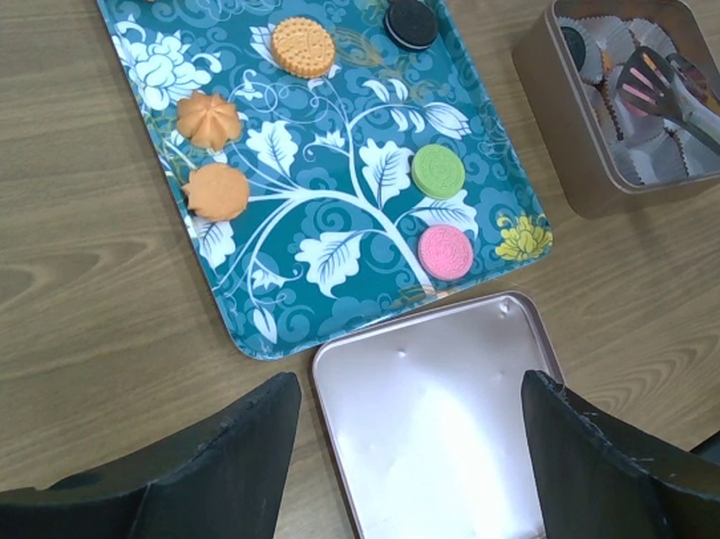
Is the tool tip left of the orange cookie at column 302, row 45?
No

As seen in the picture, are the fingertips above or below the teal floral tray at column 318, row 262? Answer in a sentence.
The fingertips appear below the teal floral tray at column 318, row 262 in the picture.

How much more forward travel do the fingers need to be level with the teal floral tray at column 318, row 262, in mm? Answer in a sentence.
The fingertips would draw level with the teal floral tray at column 318, row 262 after a forward move of 182 mm.

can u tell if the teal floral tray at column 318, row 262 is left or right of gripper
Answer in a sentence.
In the photo, the teal floral tray at column 318, row 262 is found to the left of the gripper.

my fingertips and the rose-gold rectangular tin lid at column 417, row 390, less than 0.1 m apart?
No

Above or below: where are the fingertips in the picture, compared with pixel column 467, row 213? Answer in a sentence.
The fingertips appear below pixel column 467, row 213 in the picture.

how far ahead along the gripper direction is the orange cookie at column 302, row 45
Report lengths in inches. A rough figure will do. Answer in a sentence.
Along the gripper's pointing direction, the orange cookie at column 302, row 45 lies ahead of the fingertips by 13 in.

